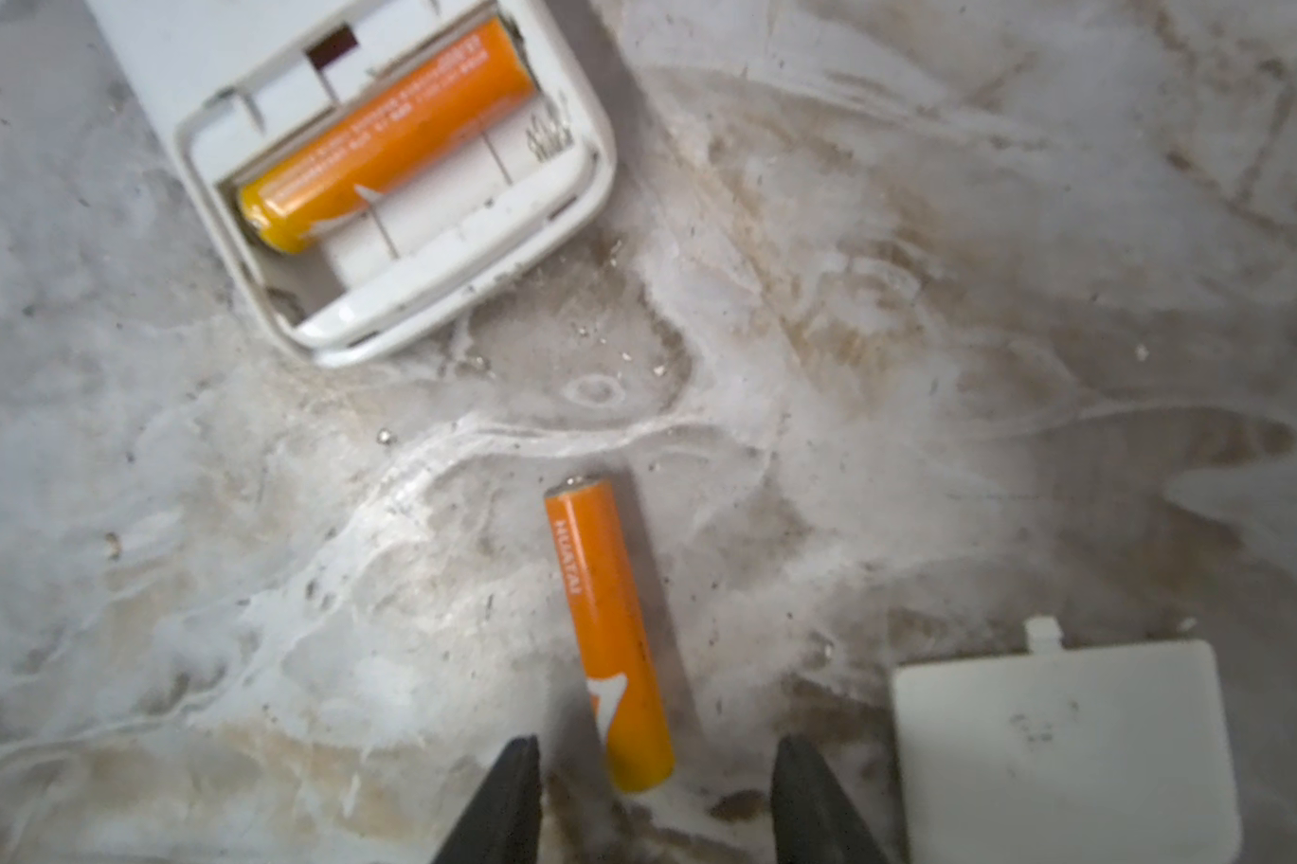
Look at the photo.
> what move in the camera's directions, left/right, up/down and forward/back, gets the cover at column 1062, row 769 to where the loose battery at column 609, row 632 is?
left by 6.7 centimeters / up by 2.0 centimeters / back by 0.3 centimeters
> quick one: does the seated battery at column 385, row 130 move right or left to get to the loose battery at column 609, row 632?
right
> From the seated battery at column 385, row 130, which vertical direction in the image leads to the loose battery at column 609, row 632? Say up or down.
down
